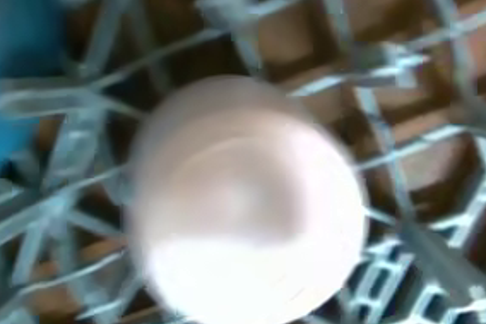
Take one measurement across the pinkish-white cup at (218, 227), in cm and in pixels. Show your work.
True span ≈ 6.0 cm
Edges: (152, 294), (320, 126)
Span in pixels = √((320 − 152)² + (294 − 126)²) = 238 px
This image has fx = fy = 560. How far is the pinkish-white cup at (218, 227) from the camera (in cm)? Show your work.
Depth = focal length × true span / span in pixels = 560 × 6.0 / 238 = 14.1 cm
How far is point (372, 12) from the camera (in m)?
0.225
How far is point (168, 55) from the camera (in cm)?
23.5
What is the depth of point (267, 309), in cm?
13.9
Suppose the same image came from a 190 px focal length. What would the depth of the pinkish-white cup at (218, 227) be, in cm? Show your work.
Depth = focal length × true span / span in pixels = 190 × 6.0 / 238 = 4.8 cm
